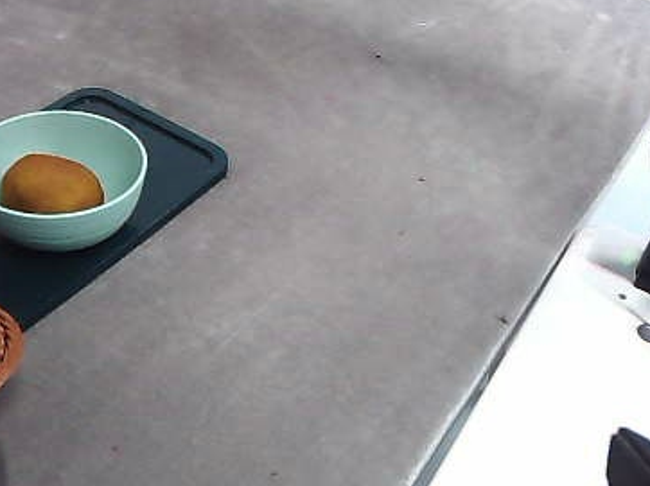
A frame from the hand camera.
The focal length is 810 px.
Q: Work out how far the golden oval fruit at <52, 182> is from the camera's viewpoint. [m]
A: Estimated at 0.553m.
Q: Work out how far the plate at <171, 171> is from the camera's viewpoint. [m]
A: Estimated at 0.650m.
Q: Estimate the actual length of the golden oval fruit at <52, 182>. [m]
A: around 0.066m
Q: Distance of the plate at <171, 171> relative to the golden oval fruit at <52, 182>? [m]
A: Somewhere around 0.117m.
